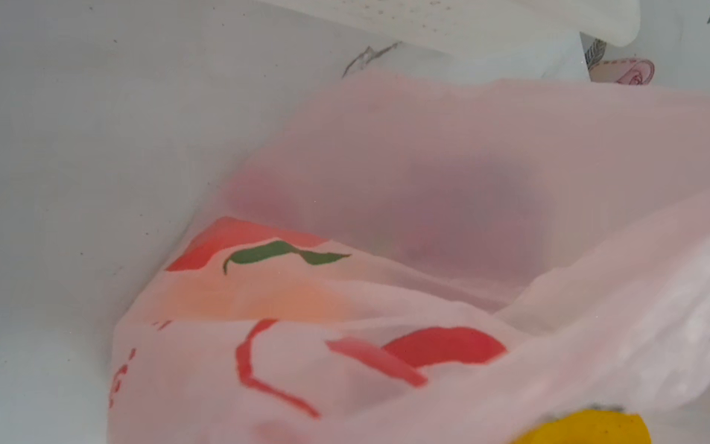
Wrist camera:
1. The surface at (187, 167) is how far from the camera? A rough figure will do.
22 cm
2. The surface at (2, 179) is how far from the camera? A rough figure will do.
18 cm
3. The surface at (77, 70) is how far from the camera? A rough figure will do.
20 cm
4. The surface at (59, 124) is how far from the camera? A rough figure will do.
19 cm
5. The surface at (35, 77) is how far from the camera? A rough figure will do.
19 cm
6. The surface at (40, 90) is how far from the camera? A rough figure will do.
19 cm
